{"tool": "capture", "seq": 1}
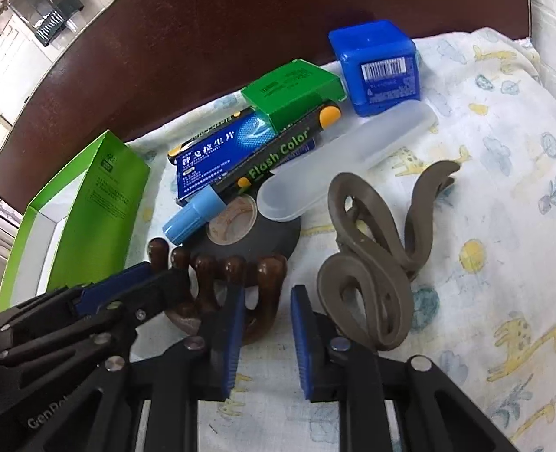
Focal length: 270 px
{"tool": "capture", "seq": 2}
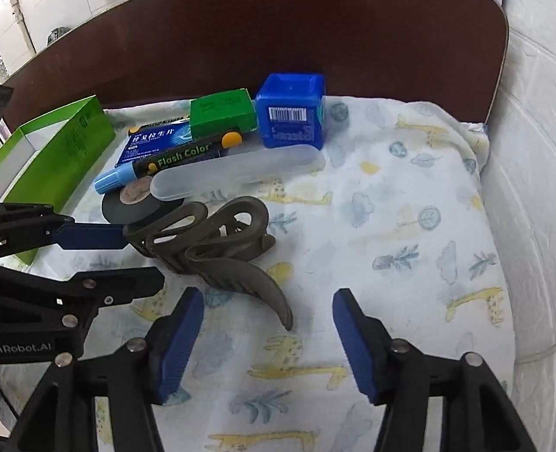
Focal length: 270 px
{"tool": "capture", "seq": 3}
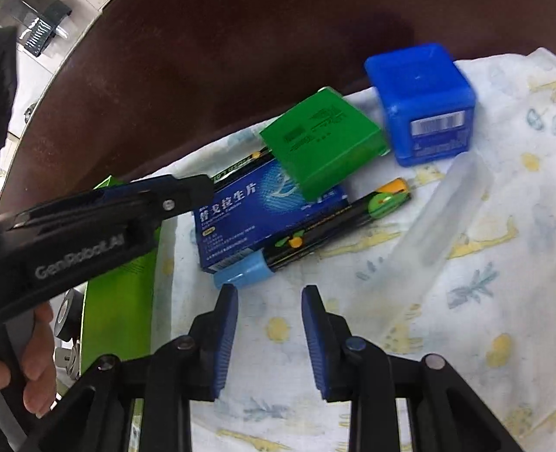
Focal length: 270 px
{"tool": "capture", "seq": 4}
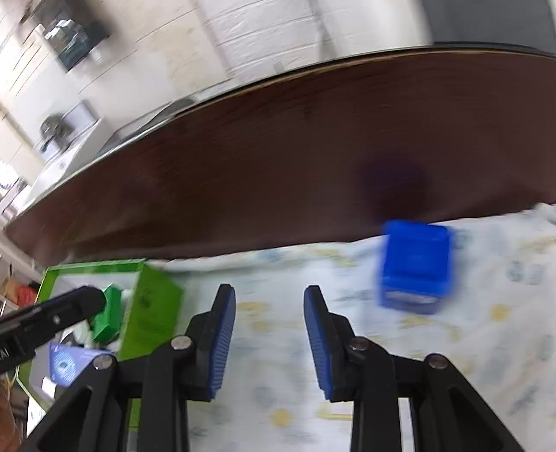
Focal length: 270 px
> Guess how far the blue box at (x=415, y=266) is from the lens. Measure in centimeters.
15.8 cm
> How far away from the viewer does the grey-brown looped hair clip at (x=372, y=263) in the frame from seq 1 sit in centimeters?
9.9 cm
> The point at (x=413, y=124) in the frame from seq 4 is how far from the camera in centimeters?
13.6 cm
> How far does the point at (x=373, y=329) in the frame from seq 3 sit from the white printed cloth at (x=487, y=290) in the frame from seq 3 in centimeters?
6.7 cm
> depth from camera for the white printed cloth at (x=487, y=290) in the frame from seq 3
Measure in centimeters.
10.5 cm
